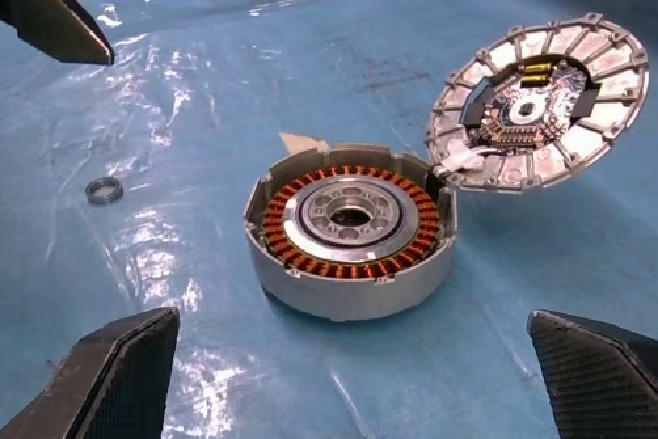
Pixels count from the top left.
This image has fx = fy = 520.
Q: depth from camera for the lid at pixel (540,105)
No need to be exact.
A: 22 cm
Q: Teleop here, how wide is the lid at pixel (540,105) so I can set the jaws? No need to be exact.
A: 9 cm
